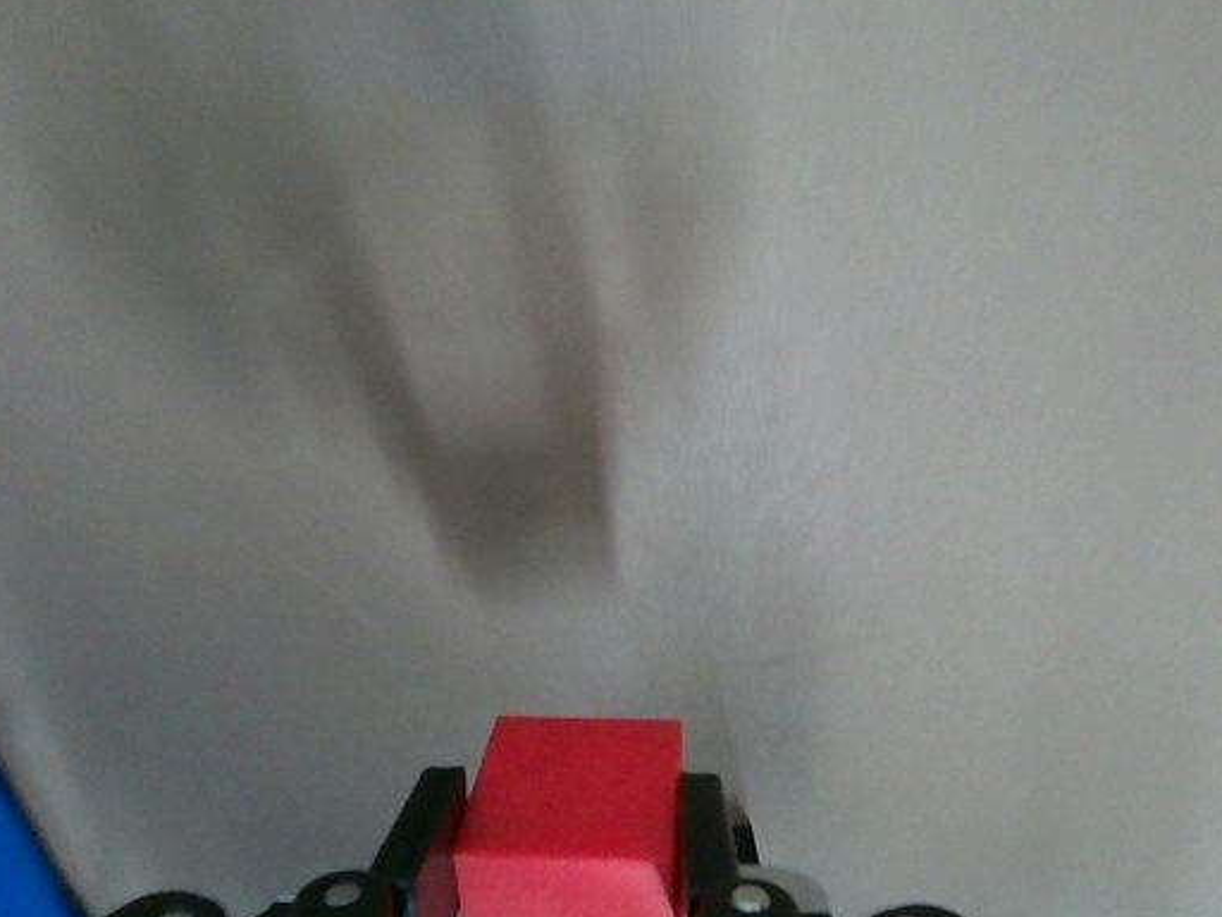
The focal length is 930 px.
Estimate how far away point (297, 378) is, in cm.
19.9
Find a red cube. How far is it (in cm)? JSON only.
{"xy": [566, 860], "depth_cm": 13.3}
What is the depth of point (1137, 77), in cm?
17.2
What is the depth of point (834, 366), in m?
0.205
